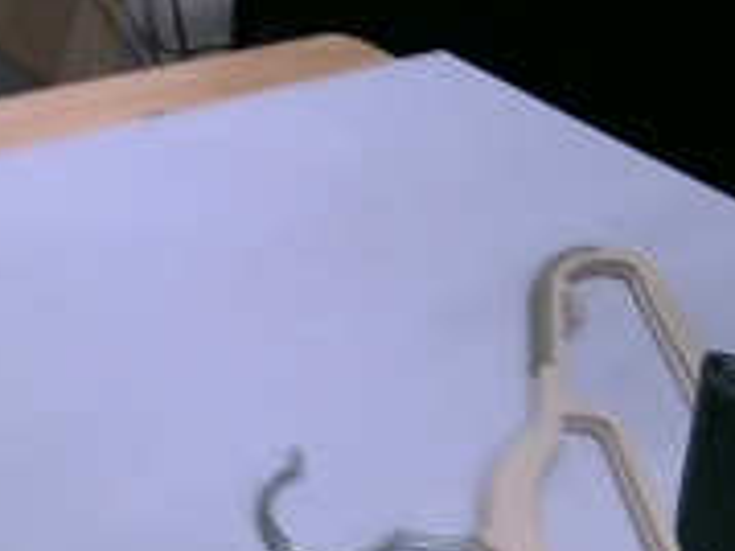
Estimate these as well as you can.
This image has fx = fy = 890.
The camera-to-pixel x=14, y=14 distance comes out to 188 centimeters.
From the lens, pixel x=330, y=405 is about 37 centimeters away.
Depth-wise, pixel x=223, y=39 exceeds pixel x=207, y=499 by 173 centimeters.
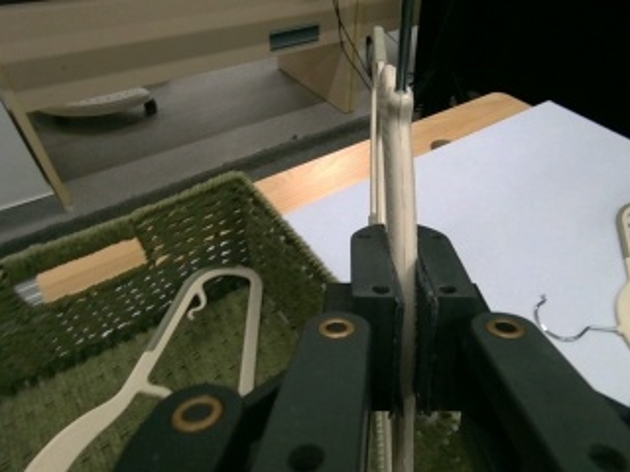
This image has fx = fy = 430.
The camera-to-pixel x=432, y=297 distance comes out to 8 centimeters.
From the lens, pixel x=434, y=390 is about 8 centimeters away.
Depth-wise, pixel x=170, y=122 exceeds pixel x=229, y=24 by 41 centimeters.
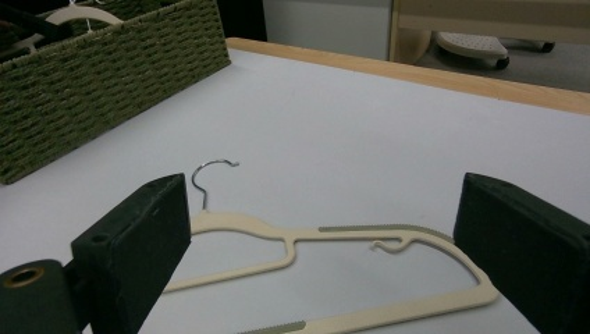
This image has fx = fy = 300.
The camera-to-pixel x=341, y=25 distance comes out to 152 centimeters.
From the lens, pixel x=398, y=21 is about 140 centimeters away.
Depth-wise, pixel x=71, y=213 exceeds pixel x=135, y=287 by 24 centimeters.
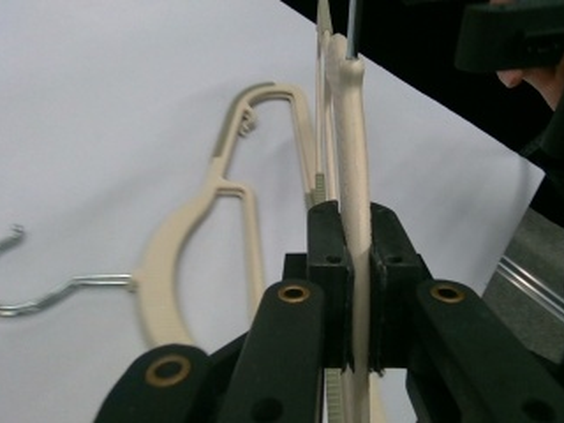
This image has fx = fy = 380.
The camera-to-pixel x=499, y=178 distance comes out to 37 centimeters.
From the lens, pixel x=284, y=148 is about 33 centimeters away.
